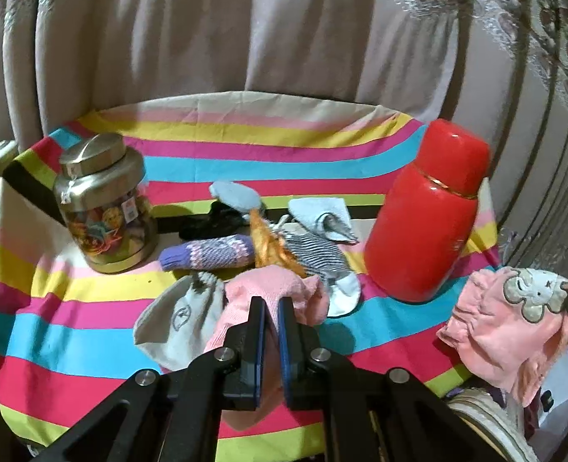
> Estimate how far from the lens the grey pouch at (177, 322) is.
24.1 cm
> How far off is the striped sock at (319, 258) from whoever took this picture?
31.5 cm
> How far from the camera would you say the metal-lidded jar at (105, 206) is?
24.4 cm
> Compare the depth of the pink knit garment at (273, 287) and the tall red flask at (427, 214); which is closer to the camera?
the pink knit garment
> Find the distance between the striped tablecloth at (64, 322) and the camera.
21.9 cm
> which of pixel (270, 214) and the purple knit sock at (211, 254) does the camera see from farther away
pixel (270, 214)
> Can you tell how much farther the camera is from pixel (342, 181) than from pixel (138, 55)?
20.8 cm
